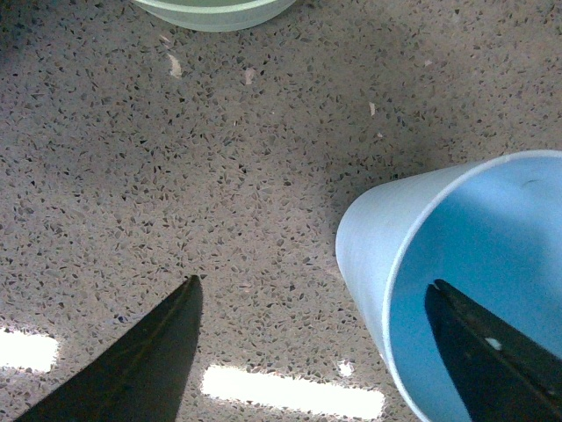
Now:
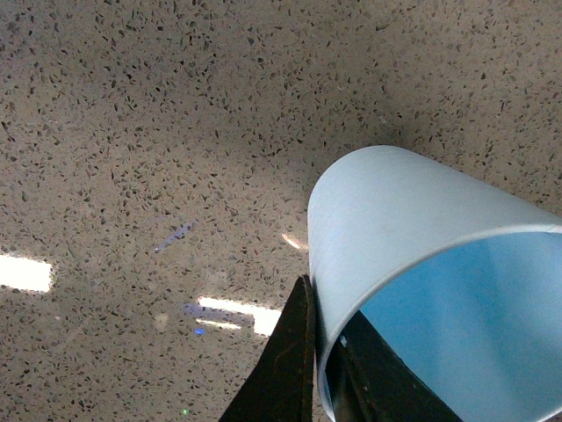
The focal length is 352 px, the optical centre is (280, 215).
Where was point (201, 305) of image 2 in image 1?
out of view
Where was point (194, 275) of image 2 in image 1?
out of view
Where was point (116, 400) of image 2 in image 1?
out of view
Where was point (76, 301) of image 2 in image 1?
out of view
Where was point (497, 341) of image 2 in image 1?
out of view
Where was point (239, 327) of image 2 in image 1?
out of view
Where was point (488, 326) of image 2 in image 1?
out of view
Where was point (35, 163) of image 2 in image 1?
out of view
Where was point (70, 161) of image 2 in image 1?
out of view
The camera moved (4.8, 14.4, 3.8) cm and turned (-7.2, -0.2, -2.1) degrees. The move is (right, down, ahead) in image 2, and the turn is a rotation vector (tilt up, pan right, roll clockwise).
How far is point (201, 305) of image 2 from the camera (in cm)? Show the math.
Match in image 1: out of view, so can't triangulate
Depth by eye ~ 17.2 cm
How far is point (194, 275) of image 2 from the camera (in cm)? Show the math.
Match in image 1: out of view, so can't triangulate
Depth by eye ~ 16.8 cm
